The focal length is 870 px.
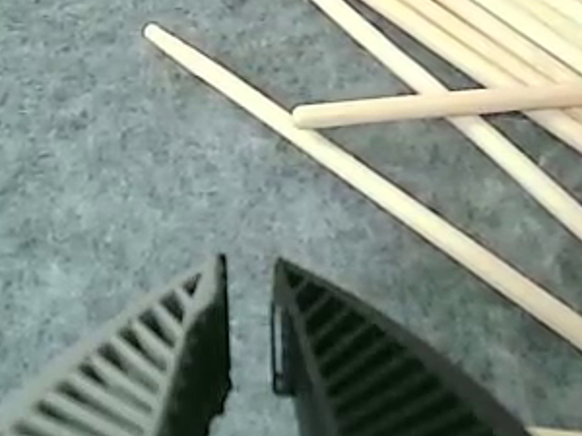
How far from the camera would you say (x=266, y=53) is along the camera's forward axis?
214 mm

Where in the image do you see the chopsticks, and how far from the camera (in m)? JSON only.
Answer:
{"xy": [509, 150], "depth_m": 0.190}

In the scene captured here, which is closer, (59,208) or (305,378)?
(305,378)

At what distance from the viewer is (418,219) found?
0.187m

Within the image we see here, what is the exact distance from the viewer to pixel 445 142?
196 millimetres

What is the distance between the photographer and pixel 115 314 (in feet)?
0.619

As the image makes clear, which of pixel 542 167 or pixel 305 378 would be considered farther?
pixel 542 167

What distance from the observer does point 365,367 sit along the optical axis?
0.106 metres

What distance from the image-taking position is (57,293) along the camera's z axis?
194 mm

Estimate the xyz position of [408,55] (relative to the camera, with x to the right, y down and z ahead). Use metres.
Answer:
(0.028, -0.039, 0.208)

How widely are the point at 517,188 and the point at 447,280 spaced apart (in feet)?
0.085

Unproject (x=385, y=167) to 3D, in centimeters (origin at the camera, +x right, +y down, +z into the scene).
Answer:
(2.1, -1.1, 19.5)

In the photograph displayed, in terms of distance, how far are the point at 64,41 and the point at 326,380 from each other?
149 millimetres

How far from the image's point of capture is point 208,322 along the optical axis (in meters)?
0.117

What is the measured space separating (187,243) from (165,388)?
0.305ft

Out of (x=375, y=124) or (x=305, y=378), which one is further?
(x=375, y=124)

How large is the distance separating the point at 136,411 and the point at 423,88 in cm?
12.4

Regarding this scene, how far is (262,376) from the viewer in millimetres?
179
